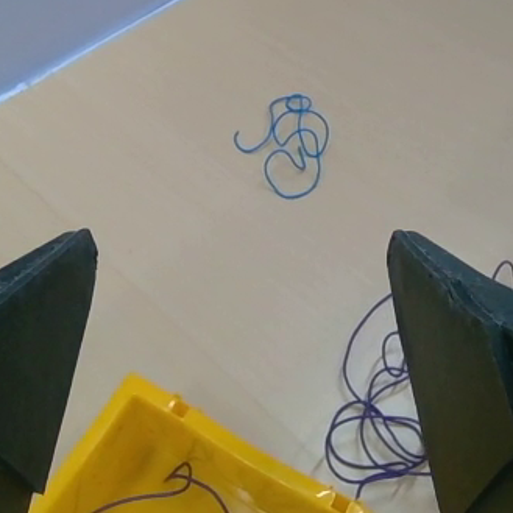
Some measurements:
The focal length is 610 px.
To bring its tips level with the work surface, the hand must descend 26 cm.
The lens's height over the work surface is 38 cm.
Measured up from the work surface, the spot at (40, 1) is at 7 cm.
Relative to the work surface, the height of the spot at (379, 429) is 0 cm.
